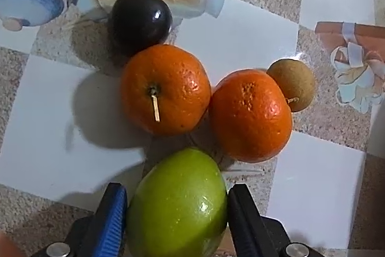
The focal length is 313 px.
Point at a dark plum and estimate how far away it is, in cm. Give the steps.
Location: (140, 24)
Opposite edges: (108, 34), (168, 7)
Size in pixels = √((168 - 108)² + (34 - 7)²) = 66 px
True size ≈ 2.8 cm
Distance from the camera = focal length × true size / size in pixels = 313 × 2.8 / 66 = 13.3 cm
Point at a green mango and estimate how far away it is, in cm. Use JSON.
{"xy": [177, 219], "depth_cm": 10.3}
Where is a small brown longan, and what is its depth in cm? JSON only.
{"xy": [291, 79], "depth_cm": 13.6}
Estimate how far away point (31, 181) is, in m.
0.128
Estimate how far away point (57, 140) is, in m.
0.133
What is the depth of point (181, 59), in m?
0.119
